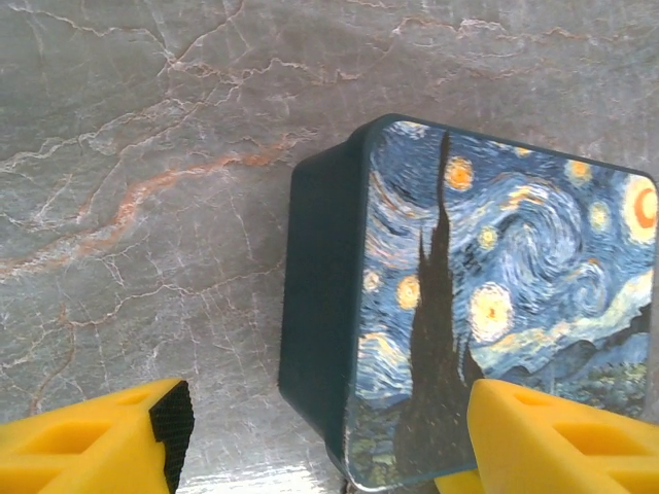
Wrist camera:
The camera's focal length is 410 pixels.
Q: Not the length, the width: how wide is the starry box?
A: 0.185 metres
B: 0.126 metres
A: B: 0.126 metres
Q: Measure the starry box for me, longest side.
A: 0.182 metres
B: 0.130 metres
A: A: 0.182 metres
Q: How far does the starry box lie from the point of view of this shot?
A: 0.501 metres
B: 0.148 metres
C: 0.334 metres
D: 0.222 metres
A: B: 0.148 metres
